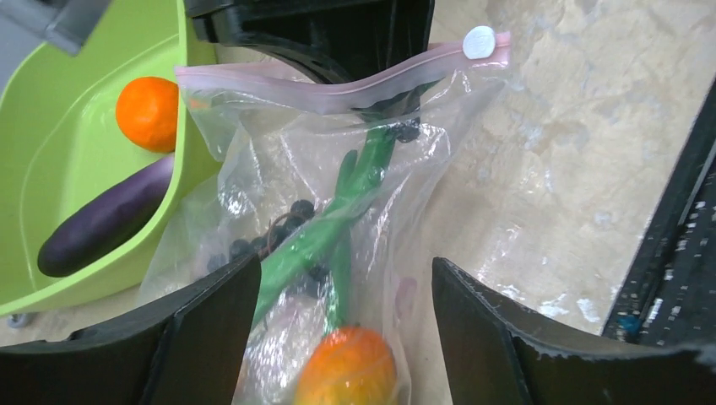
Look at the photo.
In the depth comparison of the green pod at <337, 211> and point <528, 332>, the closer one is point <528, 332>.
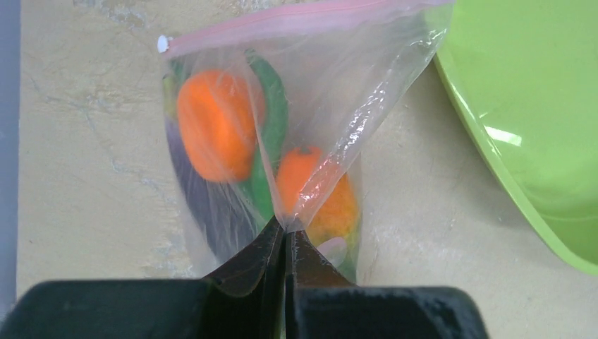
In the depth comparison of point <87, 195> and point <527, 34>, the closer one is point <527, 34>.
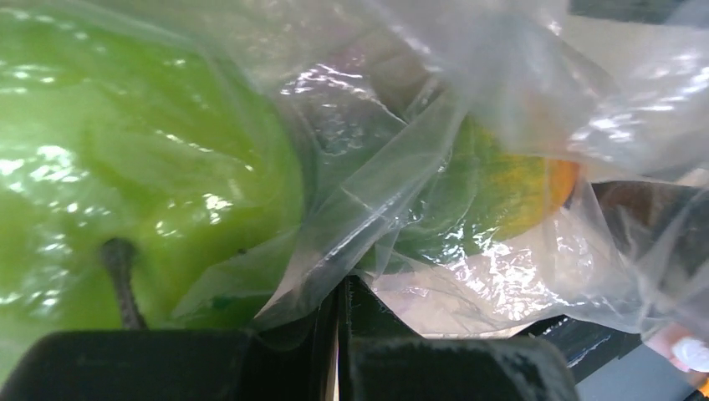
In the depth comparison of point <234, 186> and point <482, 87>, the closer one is point <234, 186>.
